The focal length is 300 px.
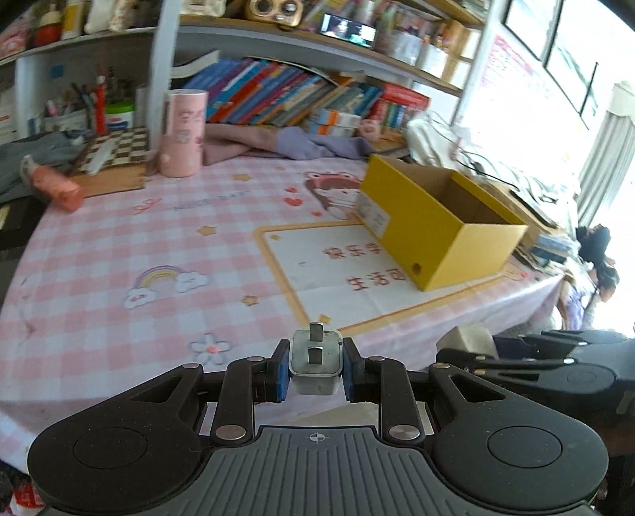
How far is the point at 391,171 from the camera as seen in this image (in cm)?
42.0

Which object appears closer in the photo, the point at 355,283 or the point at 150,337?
the point at 150,337

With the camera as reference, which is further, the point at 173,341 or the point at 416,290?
the point at 416,290

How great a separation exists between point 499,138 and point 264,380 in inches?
75.11

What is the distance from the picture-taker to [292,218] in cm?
45.6

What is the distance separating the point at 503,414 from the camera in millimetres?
59

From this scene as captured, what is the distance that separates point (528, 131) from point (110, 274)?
7.373 feet

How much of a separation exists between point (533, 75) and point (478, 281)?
176.3 centimetres

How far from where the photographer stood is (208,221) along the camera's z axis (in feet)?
1.309

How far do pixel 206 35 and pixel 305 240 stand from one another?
727 millimetres

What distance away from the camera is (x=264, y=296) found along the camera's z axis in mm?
319

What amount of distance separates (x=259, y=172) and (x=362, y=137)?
37.4 cm

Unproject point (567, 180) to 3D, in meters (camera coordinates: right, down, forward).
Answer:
(2.512, -0.951, 2.113)

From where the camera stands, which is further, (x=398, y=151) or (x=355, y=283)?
(x=398, y=151)

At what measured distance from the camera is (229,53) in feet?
2.140

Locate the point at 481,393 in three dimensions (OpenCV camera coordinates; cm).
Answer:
(4.9, 3.6, 7.5)

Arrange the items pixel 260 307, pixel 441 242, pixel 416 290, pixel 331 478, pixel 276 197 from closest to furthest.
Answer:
1. pixel 331 478
2. pixel 260 307
3. pixel 441 242
4. pixel 416 290
5. pixel 276 197

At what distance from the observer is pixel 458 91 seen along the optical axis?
2.603 feet

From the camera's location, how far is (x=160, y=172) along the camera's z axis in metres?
0.481

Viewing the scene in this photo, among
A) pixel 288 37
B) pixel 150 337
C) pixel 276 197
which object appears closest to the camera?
pixel 150 337

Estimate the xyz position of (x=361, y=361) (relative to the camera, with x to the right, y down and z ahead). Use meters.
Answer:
(0.016, 0.032, 0.107)

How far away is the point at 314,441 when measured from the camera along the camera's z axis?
5.8cm

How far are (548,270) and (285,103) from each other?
81.7 centimetres
